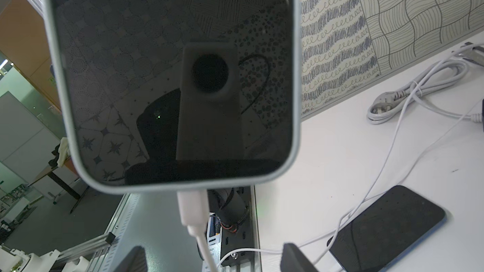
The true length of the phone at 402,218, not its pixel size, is 0.147 metres.
